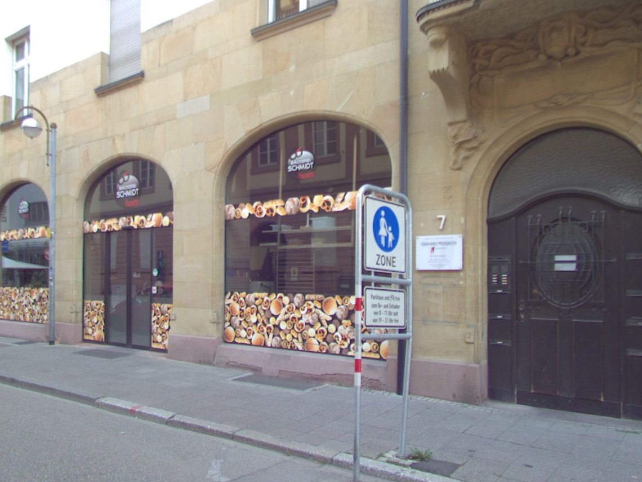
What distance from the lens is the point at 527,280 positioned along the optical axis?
674 cm

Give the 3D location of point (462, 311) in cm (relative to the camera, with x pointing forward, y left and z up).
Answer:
(678, -159, -80)

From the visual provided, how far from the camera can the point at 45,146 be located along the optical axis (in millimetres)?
11922

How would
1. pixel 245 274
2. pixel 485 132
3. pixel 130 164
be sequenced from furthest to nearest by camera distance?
pixel 130 164
pixel 245 274
pixel 485 132

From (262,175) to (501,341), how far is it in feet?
23.5

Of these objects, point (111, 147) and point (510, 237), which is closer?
point (510, 237)

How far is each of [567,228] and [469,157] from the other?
4.17 feet

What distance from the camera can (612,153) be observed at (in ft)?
37.5

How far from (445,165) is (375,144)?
3.29 meters

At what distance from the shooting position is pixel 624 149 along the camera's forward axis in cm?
1137

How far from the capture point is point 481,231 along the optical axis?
674cm

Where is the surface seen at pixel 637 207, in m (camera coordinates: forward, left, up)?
(6.22, -3.10, 0.31)

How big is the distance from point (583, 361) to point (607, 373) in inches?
9.8

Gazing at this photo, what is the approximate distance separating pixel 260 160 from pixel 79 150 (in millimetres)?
3811

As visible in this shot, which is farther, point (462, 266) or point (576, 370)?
point (462, 266)

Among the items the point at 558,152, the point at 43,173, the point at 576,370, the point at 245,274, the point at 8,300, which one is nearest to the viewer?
the point at 576,370

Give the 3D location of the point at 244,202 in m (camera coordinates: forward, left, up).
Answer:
(9.51, 1.31, 0.63)

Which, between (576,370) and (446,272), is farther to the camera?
(446,272)

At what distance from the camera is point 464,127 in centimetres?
680

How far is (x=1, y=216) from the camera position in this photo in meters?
13.8

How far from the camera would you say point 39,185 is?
1197 cm

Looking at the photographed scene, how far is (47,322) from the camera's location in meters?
11.6

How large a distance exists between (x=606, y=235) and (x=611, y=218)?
18 cm
